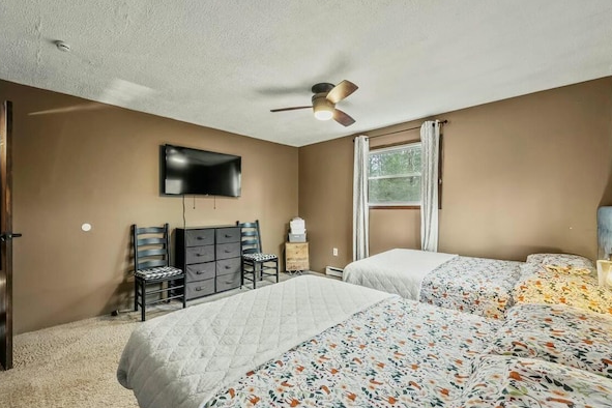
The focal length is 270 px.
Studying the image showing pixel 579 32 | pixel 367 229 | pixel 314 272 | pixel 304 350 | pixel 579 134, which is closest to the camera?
pixel 304 350

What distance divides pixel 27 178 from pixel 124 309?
5.66 ft

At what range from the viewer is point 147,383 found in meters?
1.09

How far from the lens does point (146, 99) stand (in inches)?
120

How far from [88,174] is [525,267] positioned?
4.51m

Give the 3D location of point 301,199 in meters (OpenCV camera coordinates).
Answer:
(-0.09, -0.09, 5.35)

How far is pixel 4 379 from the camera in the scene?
1903 mm

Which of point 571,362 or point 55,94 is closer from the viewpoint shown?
point 571,362

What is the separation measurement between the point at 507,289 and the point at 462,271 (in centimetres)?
48

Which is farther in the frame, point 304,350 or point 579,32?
point 579,32

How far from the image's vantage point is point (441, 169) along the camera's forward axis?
3580 millimetres

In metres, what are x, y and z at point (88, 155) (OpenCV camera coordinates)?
(-2.45, -0.54, 3.05)

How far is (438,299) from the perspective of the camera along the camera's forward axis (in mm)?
2276

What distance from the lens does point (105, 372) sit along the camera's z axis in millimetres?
2037

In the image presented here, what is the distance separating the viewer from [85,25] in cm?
183

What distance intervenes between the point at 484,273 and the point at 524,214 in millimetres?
1042

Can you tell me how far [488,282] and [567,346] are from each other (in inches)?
58.5

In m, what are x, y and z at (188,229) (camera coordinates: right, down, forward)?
(-1.52, 0.33, 3.51)

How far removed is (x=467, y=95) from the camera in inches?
118

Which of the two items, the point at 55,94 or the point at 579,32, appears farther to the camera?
the point at 55,94

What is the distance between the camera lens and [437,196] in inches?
139

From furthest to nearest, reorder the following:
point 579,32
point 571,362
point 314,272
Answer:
point 314,272
point 579,32
point 571,362

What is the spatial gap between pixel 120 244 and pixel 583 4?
4545 mm
